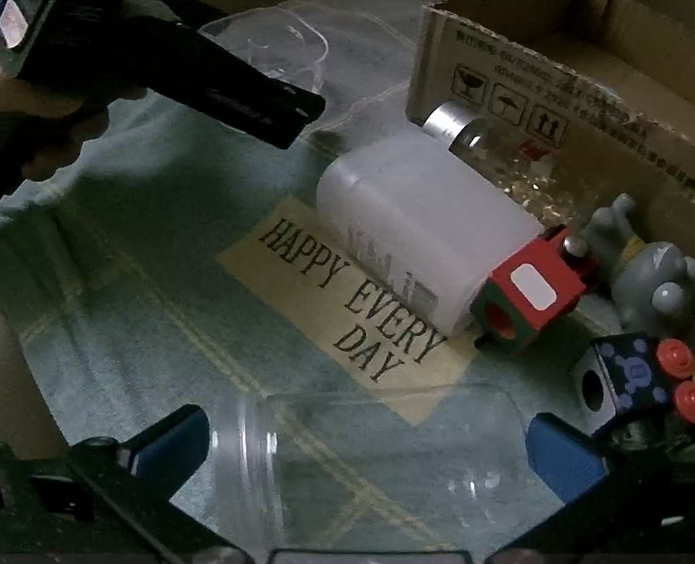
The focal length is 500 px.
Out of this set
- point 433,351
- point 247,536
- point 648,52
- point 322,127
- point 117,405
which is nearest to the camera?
point 247,536

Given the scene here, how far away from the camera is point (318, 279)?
0.224m

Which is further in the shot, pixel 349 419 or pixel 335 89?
pixel 335 89

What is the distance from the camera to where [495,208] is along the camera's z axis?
8.01 inches

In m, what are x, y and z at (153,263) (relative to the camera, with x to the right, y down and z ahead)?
(-0.090, -0.009, 0.224)

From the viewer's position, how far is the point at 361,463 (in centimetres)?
17.6

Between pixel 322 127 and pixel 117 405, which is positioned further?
pixel 322 127

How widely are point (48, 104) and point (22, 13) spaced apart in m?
0.037

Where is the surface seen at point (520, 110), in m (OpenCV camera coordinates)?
(0.088, -0.089, 0.242)

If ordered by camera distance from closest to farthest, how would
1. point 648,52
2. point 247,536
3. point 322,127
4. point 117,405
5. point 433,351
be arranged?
point 247,536 < point 117,405 < point 433,351 < point 322,127 < point 648,52

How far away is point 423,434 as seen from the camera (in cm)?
18.5

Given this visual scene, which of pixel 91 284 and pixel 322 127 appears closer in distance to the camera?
pixel 91 284

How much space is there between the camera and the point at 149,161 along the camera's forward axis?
264mm

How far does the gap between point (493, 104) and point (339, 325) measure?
0.473ft

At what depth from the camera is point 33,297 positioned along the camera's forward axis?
0.205 meters

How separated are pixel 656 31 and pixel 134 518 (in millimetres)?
481

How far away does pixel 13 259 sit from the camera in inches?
8.48

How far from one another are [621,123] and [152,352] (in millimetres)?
233

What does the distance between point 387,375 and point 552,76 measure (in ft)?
0.527

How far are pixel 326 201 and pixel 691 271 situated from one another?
0.172m

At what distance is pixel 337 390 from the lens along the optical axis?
0.636ft

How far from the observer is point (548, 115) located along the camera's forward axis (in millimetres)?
232

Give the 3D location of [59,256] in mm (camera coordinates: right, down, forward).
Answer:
(-141, -13, 220)
